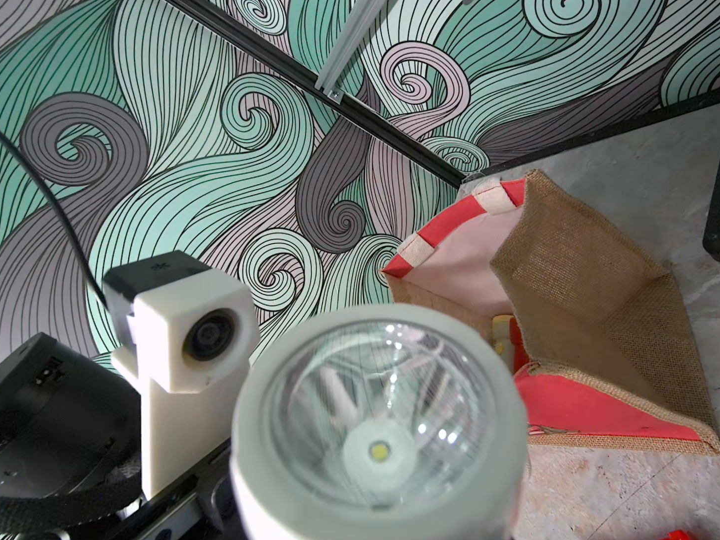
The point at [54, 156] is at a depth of 559 millimeters.
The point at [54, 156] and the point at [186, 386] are 640 millimeters apart.
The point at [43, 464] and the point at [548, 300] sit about 349 millimeters from each other.
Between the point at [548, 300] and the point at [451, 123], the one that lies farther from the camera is the point at [451, 123].
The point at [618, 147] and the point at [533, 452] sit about 426 millimeters from each other.
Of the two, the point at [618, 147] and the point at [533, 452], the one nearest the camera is the point at [533, 452].
